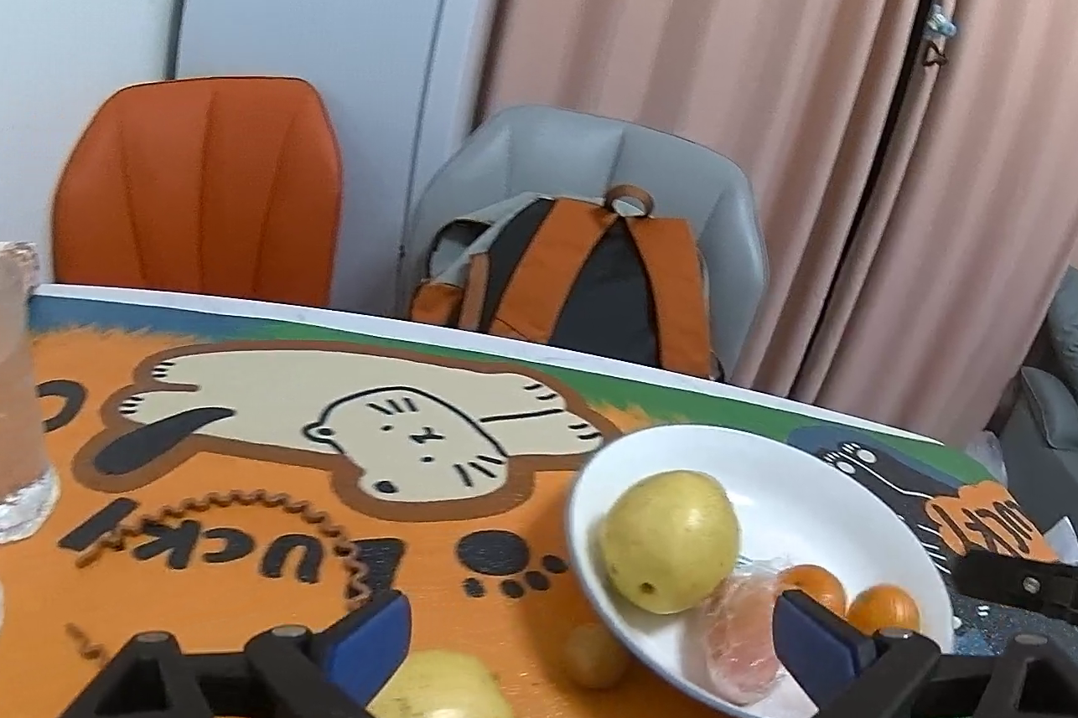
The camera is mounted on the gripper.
- I need to know which of the white plate near <803, 513> and the backpack near <603, 278> is farther from the camera.
- the backpack
- check: width of the yellow pear near <668, 539> < 3 centimetres? True or false?
- false
- How long would a straight line from the white plate near <803, 513> to the backpack near <603, 278> be?
- 44.5 centimetres
